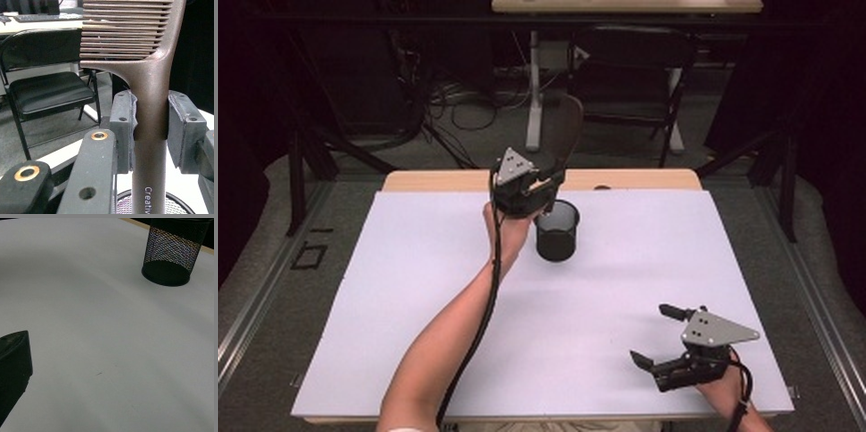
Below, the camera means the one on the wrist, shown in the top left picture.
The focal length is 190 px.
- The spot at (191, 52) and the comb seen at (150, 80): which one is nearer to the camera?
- the comb seen at (150, 80)
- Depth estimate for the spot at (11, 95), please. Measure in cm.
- roughly 96 centimeters
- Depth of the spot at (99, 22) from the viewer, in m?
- roughly 0.10 meters
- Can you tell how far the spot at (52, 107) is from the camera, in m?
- roughly 0.99 meters
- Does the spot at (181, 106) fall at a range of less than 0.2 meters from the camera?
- yes
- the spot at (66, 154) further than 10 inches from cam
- yes
